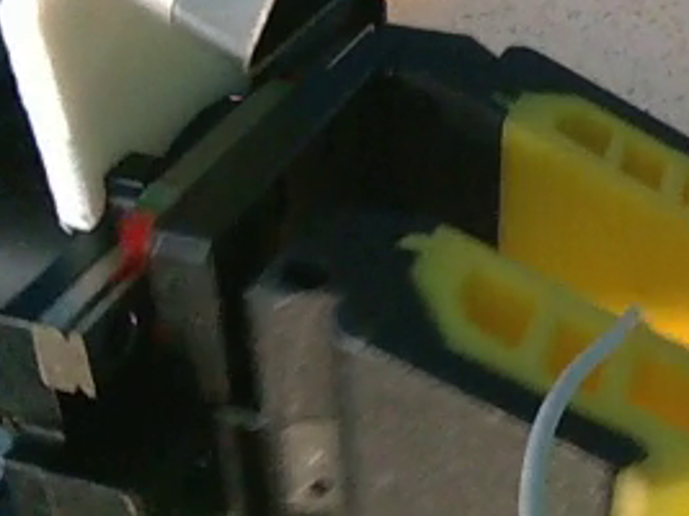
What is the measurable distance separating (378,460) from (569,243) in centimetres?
5.3

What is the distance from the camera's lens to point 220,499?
5.51 inches

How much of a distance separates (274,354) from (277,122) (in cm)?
3.5

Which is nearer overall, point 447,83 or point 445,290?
point 445,290

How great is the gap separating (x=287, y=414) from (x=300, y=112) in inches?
1.70

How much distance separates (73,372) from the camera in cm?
12.3

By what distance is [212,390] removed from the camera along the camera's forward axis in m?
0.131

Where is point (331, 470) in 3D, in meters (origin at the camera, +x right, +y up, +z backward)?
(-0.001, -0.027, -0.130)

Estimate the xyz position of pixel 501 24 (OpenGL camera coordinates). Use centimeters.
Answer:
(7.1, 10.6, -45.0)

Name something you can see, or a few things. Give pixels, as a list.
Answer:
- white cable (535, 457)

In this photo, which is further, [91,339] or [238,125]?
[238,125]

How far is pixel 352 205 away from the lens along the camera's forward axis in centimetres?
15.2

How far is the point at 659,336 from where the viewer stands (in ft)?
0.404

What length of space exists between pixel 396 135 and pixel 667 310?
0.167 ft

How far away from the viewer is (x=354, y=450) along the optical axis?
12.4 centimetres

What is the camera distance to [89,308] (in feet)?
0.405

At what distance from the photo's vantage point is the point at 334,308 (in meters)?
0.118
